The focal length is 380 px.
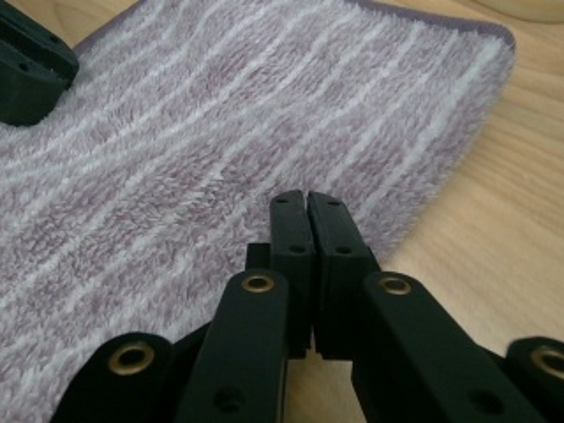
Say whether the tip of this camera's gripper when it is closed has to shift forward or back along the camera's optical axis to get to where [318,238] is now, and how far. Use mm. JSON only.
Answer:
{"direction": "back", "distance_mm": 33}

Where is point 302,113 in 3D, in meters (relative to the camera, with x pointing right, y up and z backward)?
(0.006, 0.032, -0.124)

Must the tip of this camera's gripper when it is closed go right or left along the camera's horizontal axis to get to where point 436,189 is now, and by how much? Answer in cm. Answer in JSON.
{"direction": "right", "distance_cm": 3.8}

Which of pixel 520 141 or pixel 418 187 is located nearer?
pixel 418 187

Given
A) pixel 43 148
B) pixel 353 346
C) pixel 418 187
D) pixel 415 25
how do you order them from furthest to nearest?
1. pixel 415 25
2. pixel 43 148
3. pixel 418 187
4. pixel 353 346

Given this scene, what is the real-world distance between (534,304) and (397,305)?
0.227 ft

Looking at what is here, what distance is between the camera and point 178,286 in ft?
0.296

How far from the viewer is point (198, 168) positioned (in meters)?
0.107

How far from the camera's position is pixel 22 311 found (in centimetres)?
8.5

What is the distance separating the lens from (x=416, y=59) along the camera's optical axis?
0.446 ft

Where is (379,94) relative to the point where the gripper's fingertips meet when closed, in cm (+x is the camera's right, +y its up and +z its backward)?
(2.6, 4.5, -1.5)

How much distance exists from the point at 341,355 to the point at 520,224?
0.081 metres

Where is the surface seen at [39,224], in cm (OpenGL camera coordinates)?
(-6.2, -0.3, -9.6)

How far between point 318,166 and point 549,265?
7.4 cm

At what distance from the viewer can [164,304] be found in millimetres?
88

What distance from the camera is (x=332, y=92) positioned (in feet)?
0.429

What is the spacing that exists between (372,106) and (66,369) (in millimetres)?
111

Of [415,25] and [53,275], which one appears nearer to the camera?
[53,275]

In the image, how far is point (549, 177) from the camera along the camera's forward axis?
0.130 metres

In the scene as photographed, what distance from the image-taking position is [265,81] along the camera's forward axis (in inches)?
5.32

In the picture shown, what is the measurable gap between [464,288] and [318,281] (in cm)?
5.6

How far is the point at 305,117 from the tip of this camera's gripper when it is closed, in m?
0.038

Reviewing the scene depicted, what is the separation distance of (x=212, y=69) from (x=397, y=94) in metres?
0.066

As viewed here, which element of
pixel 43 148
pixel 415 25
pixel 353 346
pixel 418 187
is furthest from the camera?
pixel 415 25

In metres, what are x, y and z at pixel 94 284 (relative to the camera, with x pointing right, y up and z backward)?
(-0.044, -0.017, -0.089)

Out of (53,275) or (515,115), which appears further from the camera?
(515,115)

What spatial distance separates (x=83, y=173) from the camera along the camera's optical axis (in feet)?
0.343
